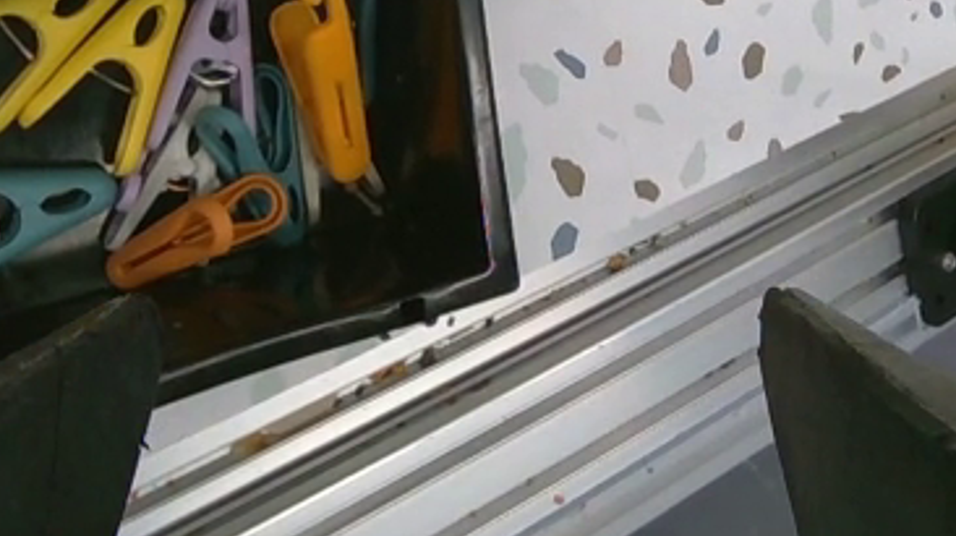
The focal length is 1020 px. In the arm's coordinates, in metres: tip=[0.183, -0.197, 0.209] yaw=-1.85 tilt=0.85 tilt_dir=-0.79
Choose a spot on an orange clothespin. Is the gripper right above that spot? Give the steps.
Orange clothespin: at (202, 228)
Where the gripper would land: (190, 150)
Error right in the picture ≈ -0.001 m
Error up in the picture ≈ -0.021 m
Picture right, in the arm's axes = (cos(yaw), sin(yaw)) = (cos(-1.85), sin(-1.85)) = (-0.276, -0.961)
Picture up, in the arm's axes = (-sin(yaw), cos(yaw)) = (0.961, -0.276)
Move = error right × picture right + error up × picture up = -0.001 × (-0.276, -0.961) + (-0.021) × (0.961, -0.276) = (-0.020, 0.007) m
Goal = tip + move = (0.183, -0.197) + (-0.020, 0.007) = (0.163, -0.190) m
Length of the move = √((-0.020)² + 0.007²) = 0.021 m
Lined up (within 0.02 m)? 0.021 ≥ 0.02, so no
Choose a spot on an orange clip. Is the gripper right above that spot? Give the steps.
Orange clip: at (312, 37)
Where the gripper would land: (190, 150)
Error right in the picture ≈ 0.029 m
Error up in the picture ≈ 0.033 m
Picture right, in the arm's axes = (cos(yaw), sin(yaw)) = (cos(-1.85), sin(-1.85)) = (-0.276, -0.961)
Picture up, in the arm's axes = (-sin(yaw), cos(yaw)) = (0.961, -0.276)
Move = error right × picture right + error up × picture up = 0.029 × (-0.276, -0.961) + 0.033 × (0.961, -0.276) = (0.024, -0.037) m
Goal = tip + move = (0.183, -0.197) + (0.024, -0.037) = (0.207, -0.234) m
Length of the move = √(0.024² + (-0.037)²) = 0.044 m
Lined up (within 0.02 m)? 0.044 ≥ 0.02, so no
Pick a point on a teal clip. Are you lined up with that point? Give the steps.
Teal clip: at (50, 197)
Where the gripper would land: (190, 150)
Error right in the picture ≈ -0.039 m
Error up in the picture ≈ -0.012 m
Picture right, in the arm's axes = (cos(yaw), sin(yaw)) = (cos(-1.85), sin(-1.85)) = (-0.276, -0.961)
Picture up, in the arm's axes = (-sin(yaw), cos(yaw)) = (0.961, -0.276)
Move = error right × picture right + error up × picture up = -0.039 × (-0.276, -0.961) + (-0.012) × (0.961, -0.276) = (-0.001, 0.041) m
Goal = tip + move = (0.183, -0.197) + (-0.001, 0.041) = (0.182, -0.156) m
Length of the move = √((-0.001)² + 0.041²) = 0.041 m
Lined up (within 0.02 m)? 0.041 ≥ 0.02, so no
